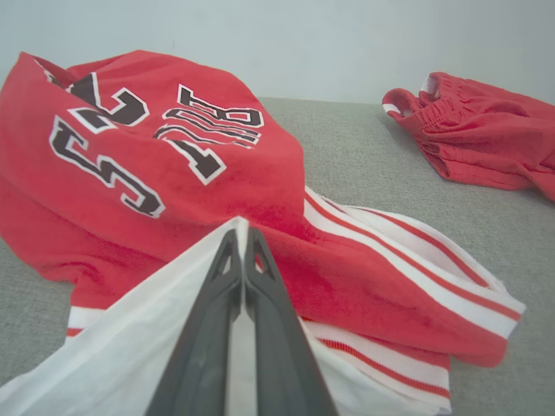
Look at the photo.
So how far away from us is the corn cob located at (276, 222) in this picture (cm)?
not in frame
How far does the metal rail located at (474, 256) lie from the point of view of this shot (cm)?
not found
